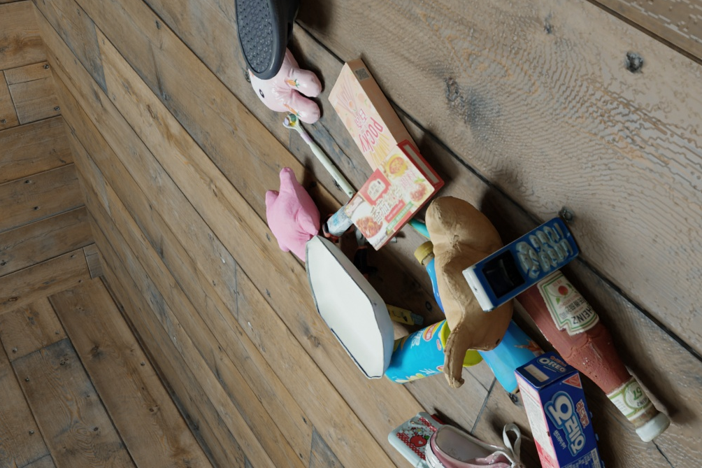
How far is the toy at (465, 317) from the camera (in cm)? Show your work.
Edge pixels: (437, 197), (460, 386)
Actual size ~ 20.8 cm
Size in the image = sqrt((460 - 437)**2 + (386 - 197)**2) = 190 px
Focal length ~ 640 px
Distance from the camera = focal length * actual size / size in the image = 640 * 20.8 / 190 = 70.1 cm
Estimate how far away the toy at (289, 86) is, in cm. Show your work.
Edge pixels: (250, 69), (309, 123)
Actual size ~ 12.4 cm
Size in the image = sqrt((309 - 250)**2 + (123 - 69)**2) = 80 px
Distance from the camera = focal length * actual size / size in the image = 640 * 12.4 / 80 = 99.2 cm
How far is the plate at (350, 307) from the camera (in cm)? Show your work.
Edge pixels: (305, 246), (390, 361)
Actual size ~ 22.2 cm
Size in the image = sqrt((390 - 305)**2 + (361 - 246)**2) = 143 px
Distance from the camera = focal length * actual size / size in the image = 640 * 22.2 / 143 = 99.4 cm
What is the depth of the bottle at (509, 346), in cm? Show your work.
Edge pixels: (414, 252), (526, 363)
Actual size ~ 19.8 cm
Size in the image = sqrt((526 - 414)**2 + (363 - 252)**2) = 158 px
Distance from the camera = focal length * actual size / size in the image = 640 * 19.8 / 158 = 80.2 cm
